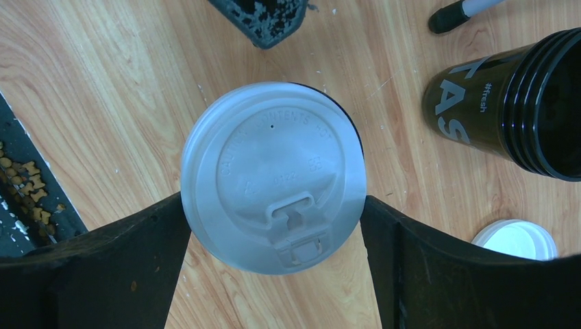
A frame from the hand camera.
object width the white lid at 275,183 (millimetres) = 82
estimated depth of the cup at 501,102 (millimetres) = 175
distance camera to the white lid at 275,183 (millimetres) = 127
